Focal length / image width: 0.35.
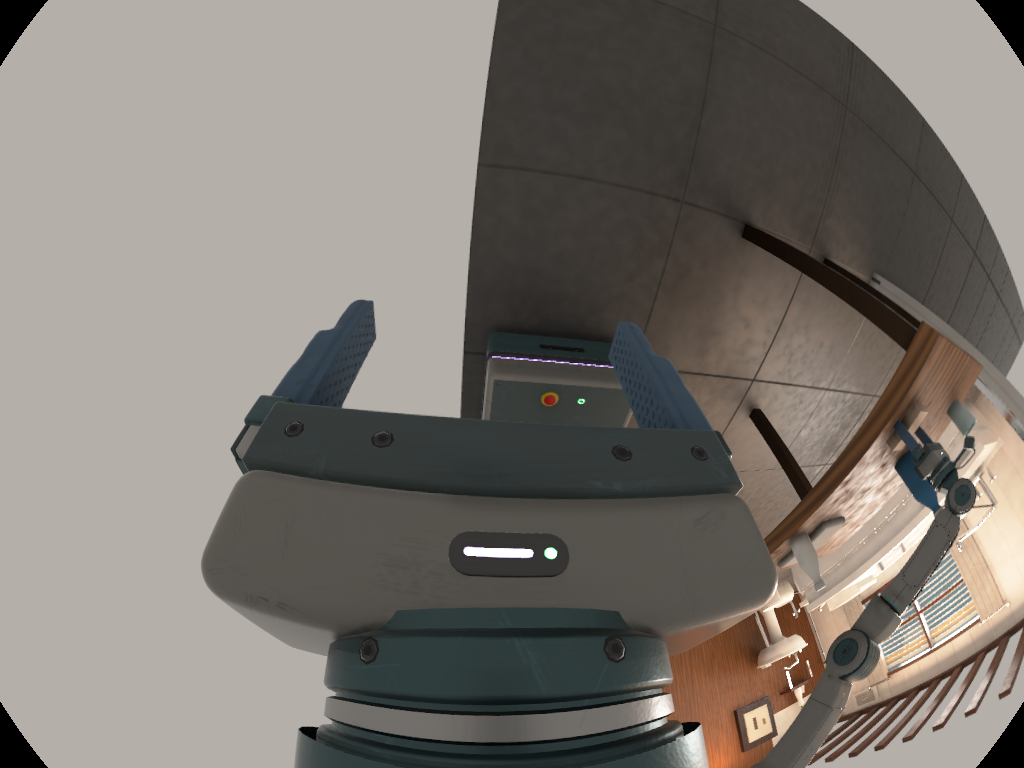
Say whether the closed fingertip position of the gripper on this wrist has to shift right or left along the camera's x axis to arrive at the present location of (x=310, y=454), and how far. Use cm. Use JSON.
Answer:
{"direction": "left", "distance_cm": 3.3}

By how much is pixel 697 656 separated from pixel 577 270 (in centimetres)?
539.2

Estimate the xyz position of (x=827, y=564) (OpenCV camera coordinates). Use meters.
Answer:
(3.097, 1.772, 2.287)

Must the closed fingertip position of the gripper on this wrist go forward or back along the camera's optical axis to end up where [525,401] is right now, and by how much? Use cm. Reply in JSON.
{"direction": "forward", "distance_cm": 83.4}

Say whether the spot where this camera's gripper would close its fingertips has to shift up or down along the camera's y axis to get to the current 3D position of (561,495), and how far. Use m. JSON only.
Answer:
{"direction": "down", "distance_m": 0.046}

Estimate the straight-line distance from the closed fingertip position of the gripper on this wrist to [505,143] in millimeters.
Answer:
884

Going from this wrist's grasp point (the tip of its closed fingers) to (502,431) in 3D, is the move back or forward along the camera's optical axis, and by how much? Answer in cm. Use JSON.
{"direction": "back", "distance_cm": 8.5}

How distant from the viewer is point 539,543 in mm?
55

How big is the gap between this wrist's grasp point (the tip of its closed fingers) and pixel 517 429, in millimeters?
92

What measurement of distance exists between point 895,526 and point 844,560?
2.206 ft

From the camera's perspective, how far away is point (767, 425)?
4.336ft

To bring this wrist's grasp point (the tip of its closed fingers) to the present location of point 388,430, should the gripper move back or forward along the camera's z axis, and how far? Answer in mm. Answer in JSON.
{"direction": "back", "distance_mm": 89}

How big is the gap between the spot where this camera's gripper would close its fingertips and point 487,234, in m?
0.896

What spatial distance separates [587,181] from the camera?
0.874 m

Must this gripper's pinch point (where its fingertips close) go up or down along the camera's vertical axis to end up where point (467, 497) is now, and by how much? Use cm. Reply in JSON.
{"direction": "down", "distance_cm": 4.6}

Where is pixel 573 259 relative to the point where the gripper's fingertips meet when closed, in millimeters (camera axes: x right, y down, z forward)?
(188, -341, 853)

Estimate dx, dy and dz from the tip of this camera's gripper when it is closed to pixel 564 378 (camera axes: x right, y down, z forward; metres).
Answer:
(0.147, 0.011, 0.800)

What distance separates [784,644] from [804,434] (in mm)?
3959

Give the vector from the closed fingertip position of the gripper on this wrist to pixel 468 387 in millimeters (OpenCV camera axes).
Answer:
(-148, 38, 1125)

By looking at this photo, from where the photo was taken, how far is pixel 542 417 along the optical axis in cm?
103.4
